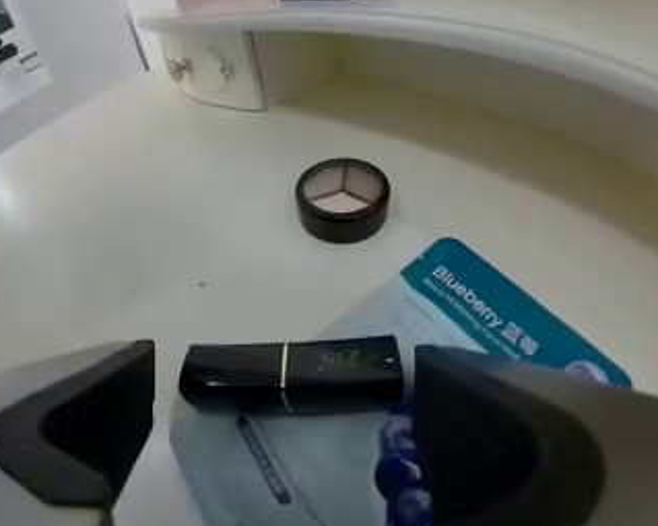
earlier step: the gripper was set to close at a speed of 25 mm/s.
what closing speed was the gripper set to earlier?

it was set to 25 mm/s.

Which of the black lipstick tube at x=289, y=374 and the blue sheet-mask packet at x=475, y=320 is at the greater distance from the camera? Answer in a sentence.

Seen from the camera, of the black lipstick tube at x=289, y=374 and the blue sheet-mask packet at x=475, y=320 the further one is the blue sheet-mask packet.

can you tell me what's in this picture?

a gripper's two dark jaws reach over a pale tabletop with some cosmetics on it, next to a curved shelf with a little drawer.

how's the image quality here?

it's a bit soft and low-res, but bright enough to make out the main things.

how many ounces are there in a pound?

16 ounces

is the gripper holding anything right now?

a shiny black tube sits between the jaws, but it's not clear whether they're actually gripping it.

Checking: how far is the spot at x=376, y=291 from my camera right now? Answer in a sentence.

The picture puts the spot at x=376, y=291 at a depth of 142 mm.

